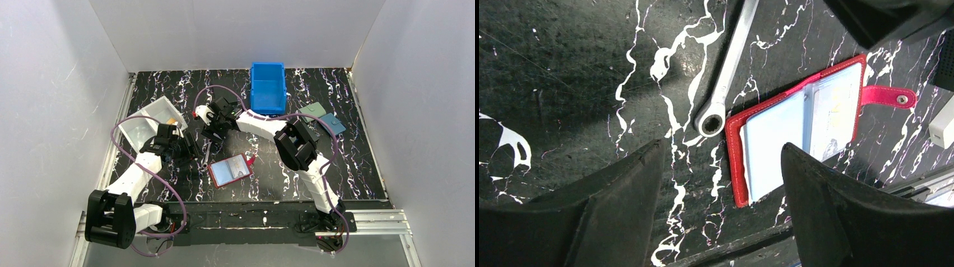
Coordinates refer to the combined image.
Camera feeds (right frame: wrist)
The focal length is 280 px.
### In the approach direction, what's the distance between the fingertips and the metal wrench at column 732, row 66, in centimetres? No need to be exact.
7

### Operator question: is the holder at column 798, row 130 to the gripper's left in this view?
no

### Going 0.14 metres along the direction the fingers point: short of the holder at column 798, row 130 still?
no

